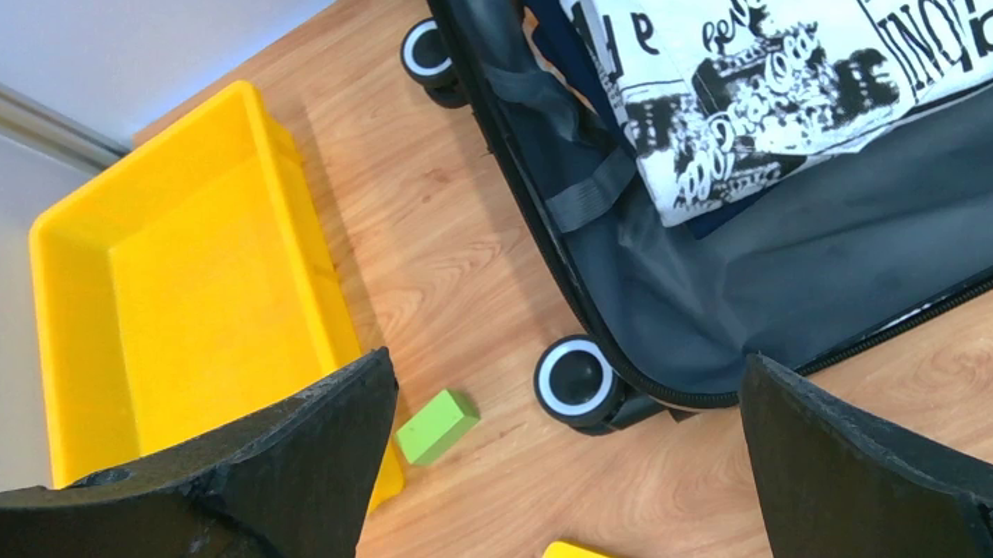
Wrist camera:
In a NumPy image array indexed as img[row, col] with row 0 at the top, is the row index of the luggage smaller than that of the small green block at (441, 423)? yes
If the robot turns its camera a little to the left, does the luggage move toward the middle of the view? no
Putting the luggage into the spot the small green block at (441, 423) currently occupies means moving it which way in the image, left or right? left
